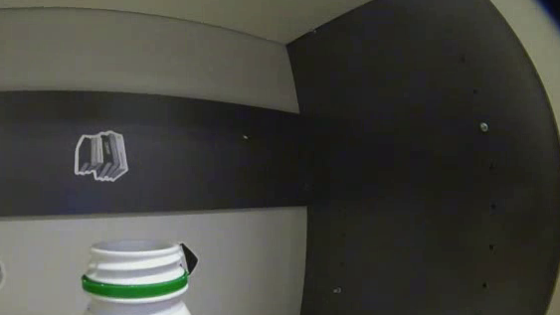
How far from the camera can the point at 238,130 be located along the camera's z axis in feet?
1.034

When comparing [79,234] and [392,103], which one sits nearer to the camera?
[79,234]

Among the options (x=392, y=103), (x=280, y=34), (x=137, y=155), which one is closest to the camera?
(x=137, y=155)

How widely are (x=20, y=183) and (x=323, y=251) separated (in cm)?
30.7

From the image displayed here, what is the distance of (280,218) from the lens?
1.096ft

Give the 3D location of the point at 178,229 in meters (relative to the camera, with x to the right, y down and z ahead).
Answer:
(-0.086, 0.071, 0.259)

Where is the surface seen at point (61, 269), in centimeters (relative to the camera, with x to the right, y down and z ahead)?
(-16.4, 9.9, 18.8)

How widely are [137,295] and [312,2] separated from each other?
342 millimetres

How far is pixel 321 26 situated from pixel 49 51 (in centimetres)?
29.4

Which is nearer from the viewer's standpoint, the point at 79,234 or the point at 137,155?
the point at 79,234

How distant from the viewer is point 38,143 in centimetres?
19.4

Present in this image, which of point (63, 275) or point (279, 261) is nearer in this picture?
point (63, 275)

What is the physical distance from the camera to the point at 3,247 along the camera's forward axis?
0.528 feet

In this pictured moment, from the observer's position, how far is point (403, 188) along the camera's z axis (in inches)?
10.88

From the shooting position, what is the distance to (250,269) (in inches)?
11.89

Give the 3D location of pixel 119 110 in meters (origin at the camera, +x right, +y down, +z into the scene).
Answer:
(-0.131, -0.049, 0.243)

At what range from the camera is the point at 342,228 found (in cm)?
32.4

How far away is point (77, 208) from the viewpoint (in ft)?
0.673

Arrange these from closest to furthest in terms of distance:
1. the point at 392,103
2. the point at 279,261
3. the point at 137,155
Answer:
the point at 137,155 → the point at 392,103 → the point at 279,261

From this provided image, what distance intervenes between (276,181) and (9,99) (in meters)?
0.268

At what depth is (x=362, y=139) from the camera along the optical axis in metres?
0.316

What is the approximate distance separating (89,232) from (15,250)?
0.064m

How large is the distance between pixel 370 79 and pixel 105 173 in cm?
26.8
